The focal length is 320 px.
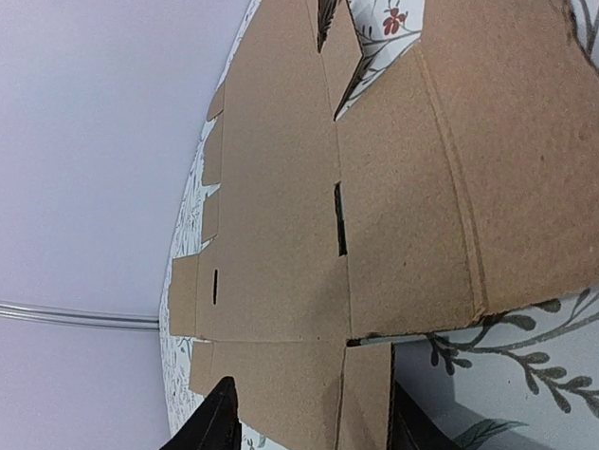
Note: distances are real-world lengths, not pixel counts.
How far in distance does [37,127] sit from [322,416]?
49.7 cm

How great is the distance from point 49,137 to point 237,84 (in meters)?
0.309

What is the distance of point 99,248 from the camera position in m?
0.538

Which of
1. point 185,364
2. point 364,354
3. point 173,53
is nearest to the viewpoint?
point 364,354

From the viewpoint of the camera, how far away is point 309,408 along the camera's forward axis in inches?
4.57

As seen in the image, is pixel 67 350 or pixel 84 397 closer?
pixel 84 397

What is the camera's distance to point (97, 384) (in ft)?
1.899

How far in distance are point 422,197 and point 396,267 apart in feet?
0.071

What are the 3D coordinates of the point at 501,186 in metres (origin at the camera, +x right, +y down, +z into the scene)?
(0.047, -0.009, 0.064)

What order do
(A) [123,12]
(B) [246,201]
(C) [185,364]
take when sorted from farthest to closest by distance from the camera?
(C) [185,364] > (A) [123,12] > (B) [246,201]

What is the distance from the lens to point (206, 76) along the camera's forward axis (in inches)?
15.06

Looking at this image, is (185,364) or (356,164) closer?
(356,164)

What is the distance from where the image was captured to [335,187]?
130mm

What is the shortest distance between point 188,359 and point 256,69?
1.133 feet

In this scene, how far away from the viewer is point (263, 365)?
6.32 inches

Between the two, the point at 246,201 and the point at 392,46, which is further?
the point at 246,201

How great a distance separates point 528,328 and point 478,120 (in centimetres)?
5.3

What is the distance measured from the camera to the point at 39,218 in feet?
1.466

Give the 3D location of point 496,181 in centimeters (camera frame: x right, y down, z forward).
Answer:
(4.6, -1.0, 6.6)

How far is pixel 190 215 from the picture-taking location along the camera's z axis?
0.417m

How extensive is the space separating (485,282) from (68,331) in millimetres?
869

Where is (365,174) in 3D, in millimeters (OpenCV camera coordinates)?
(24, -18, 114)

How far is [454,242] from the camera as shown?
0.248ft
